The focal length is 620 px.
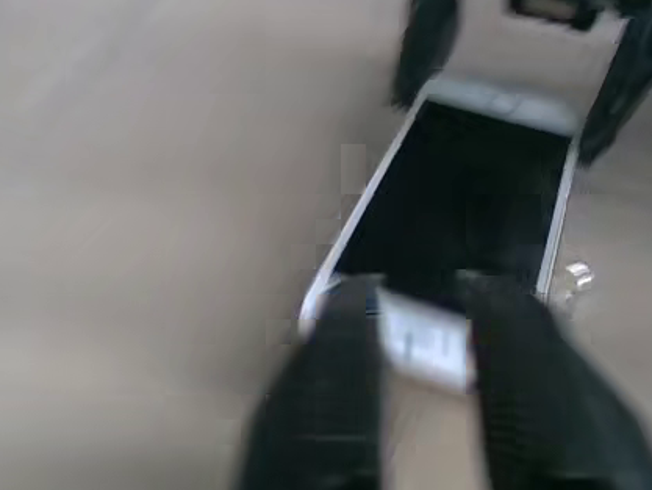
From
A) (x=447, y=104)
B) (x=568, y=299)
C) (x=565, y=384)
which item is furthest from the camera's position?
(x=447, y=104)

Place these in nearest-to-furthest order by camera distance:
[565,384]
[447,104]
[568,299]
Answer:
[565,384] < [568,299] < [447,104]

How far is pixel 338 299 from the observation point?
0.284 feet

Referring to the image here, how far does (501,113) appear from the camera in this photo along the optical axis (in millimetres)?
248

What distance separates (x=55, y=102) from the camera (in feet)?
0.987

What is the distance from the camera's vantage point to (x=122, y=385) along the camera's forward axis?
0.661 feet

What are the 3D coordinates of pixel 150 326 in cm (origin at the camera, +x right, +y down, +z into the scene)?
(-6.0, 2.8, 21.6)

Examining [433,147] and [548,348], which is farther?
[433,147]

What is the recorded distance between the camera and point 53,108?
29.8cm

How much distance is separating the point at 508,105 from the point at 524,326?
0.641ft

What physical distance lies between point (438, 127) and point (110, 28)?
197mm

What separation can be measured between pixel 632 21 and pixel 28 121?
0.262m

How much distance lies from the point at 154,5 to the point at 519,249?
0.839 feet

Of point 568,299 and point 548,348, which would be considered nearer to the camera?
point 548,348

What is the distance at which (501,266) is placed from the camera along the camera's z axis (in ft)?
0.656

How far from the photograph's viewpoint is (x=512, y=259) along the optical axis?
0.664ft

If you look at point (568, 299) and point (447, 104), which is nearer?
point (568, 299)

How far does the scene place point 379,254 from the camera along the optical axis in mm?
206

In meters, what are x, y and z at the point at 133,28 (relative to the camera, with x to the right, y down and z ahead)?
(-0.102, -0.115, 0.338)

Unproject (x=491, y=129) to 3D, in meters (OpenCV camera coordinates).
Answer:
(0.066, -0.046, 0.243)

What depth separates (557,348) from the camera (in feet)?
0.237
